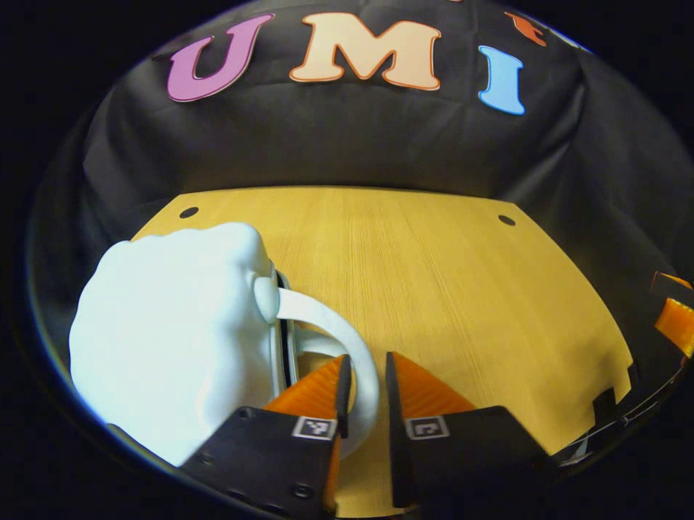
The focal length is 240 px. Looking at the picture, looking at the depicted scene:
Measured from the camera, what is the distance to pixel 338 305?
0.299 meters

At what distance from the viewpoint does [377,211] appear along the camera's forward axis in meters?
0.490

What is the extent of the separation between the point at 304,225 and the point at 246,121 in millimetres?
326

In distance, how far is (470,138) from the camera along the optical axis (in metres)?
0.461

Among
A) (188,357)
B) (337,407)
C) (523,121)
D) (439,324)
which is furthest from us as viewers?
(523,121)

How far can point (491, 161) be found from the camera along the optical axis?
0.511m

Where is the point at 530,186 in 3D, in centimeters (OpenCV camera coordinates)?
(60.4, -29.0, 55.8)

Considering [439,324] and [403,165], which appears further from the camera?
[403,165]

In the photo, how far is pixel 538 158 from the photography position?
48.3 cm

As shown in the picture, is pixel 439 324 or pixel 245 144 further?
pixel 245 144

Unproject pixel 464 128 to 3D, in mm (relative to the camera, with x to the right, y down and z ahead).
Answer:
(285, -387, 441)

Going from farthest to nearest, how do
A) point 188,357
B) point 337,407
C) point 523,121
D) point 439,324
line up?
point 523,121 → point 439,324 → point 188,357 → point 337,407

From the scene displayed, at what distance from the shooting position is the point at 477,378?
0.212m

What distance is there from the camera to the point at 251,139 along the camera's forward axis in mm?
445

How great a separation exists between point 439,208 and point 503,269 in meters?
0.241

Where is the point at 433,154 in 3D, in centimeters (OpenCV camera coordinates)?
(21.3, -30.9, 50.6)

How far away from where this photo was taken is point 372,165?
1.741 ft

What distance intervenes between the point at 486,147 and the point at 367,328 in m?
0.608

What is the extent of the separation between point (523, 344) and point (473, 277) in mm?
154

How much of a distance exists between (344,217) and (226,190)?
0.364 meters

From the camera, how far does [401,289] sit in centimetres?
32.2

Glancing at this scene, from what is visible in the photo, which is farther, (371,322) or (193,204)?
(193,204)

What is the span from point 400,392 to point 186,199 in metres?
0.703
